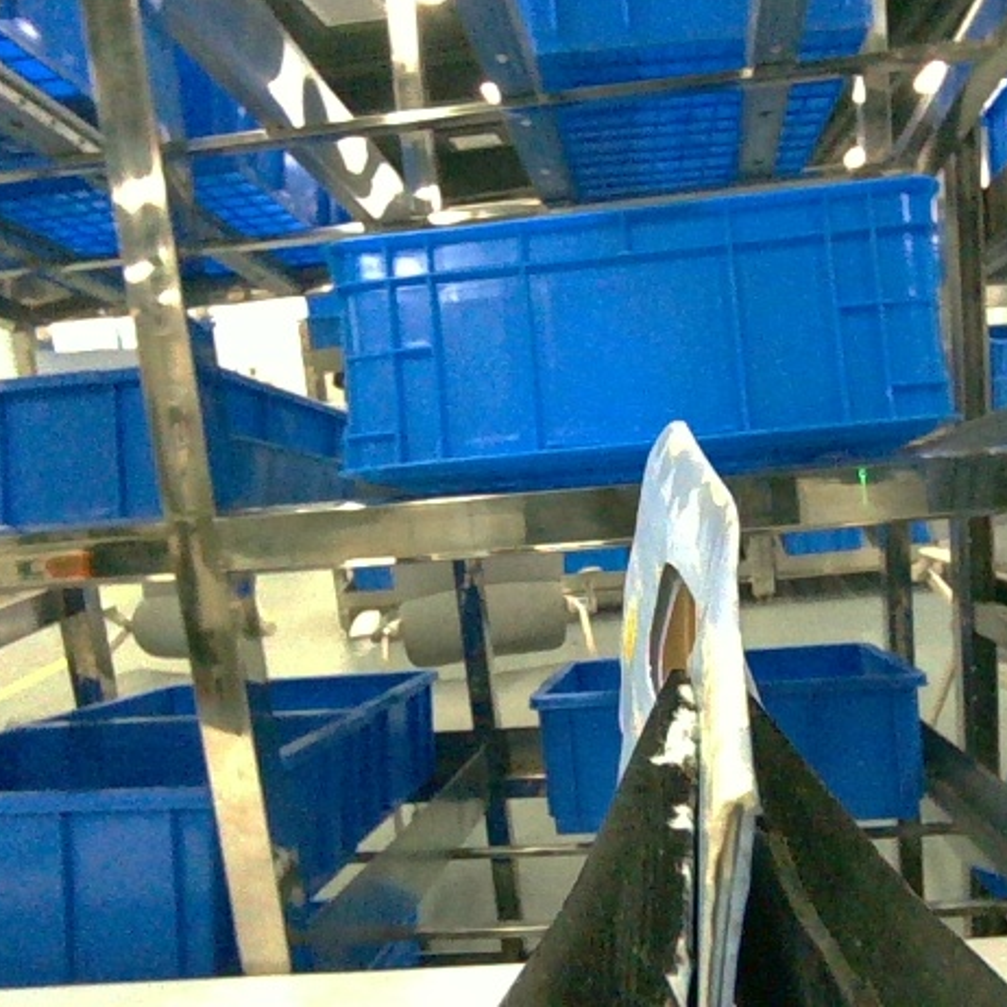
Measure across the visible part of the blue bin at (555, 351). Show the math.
Physical size ≈ 39.4 cm
Edge pixels: (347, 372), (937, 313)
Size in pixels = √((937 - 347)² + (372 - 313)²) = 593 px
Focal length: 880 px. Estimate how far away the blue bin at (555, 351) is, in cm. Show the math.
Distance = focal length · physical size / size in pixels = 880 · 39.4 / 593 = 58.5 cm
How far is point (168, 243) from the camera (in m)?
0.573
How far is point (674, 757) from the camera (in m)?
0.079
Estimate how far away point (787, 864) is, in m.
0.071
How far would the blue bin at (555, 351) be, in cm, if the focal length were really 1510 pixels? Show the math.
Distance = focal length · physical size / size in pixels = 1510 · 39.4 / 593 = 100.3 cm
